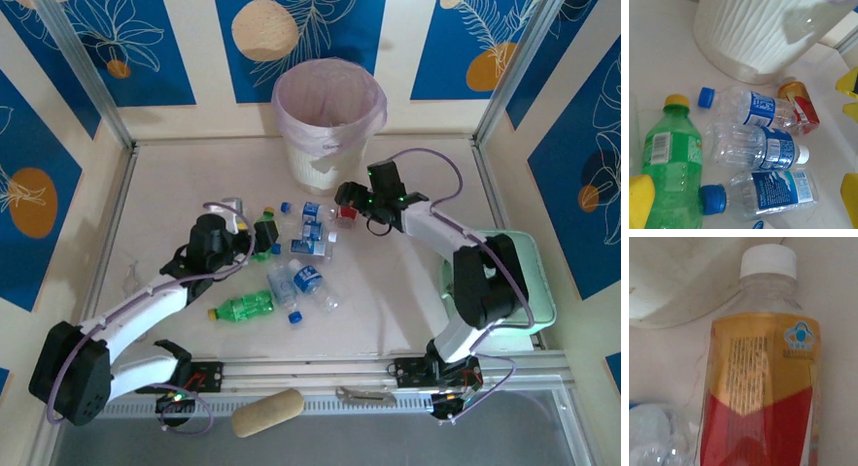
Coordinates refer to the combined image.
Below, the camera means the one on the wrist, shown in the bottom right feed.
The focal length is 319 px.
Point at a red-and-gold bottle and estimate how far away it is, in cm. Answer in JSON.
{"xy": [759, 420], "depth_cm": 13.9}
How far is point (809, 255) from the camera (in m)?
0.193
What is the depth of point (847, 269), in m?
0.182
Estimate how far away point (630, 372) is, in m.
0.255
